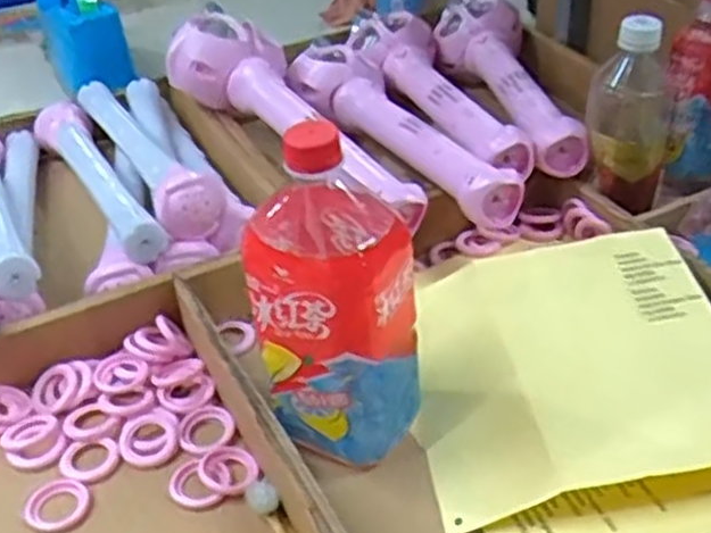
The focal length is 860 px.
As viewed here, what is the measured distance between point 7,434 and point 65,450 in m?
0.044

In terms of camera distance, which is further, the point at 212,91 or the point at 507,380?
the point at 212,91

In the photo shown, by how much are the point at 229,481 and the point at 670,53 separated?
0.482 m

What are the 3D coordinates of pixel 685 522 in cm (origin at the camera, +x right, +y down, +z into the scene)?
(19.4, 15.1, 50.8)

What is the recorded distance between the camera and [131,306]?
62.4cm

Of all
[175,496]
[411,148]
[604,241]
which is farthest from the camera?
[411,148]

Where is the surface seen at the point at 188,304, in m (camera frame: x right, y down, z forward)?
(-0.119, 0.027, 0.615)

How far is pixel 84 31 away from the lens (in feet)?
3.084

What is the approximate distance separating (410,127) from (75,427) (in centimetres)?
36.0

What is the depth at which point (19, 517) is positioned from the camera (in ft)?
1.734

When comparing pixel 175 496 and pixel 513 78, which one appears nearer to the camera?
pixel 175 496

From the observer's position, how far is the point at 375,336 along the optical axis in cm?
48.5

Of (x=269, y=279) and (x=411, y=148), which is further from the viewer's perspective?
(x=411, y=148)

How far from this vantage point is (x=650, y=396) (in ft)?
1.812

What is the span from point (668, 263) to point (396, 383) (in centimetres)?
24.2

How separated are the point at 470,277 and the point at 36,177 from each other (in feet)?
1.501

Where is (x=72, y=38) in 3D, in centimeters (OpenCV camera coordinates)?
(-31.1, -25.1, 95.1)

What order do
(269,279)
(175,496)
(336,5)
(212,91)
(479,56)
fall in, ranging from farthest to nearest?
(336,5) > (479,56) > (212,91) > (175,496) > (269,279)

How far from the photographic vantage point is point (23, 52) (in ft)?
3.546

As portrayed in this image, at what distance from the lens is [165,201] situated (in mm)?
651

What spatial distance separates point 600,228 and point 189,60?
394 mm

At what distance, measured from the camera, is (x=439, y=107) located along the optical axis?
79.5cm

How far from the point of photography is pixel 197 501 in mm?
530
